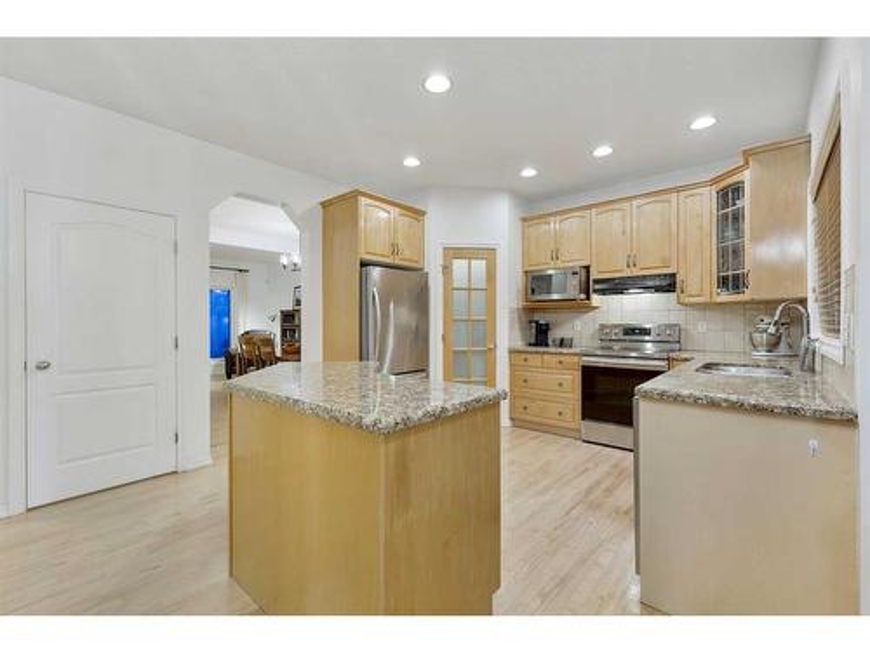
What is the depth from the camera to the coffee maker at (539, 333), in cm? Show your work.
Opposite edges: (539, 320), (539, 347)
Actual size across the view: about 30.6 cm
Size in pixels = 347 - 320 = 27 px
Focal length: about 420 px
Distance from the camera = focal length * actual size / size in pixels = 420 * 30.6 / 27 = 476.0 cm
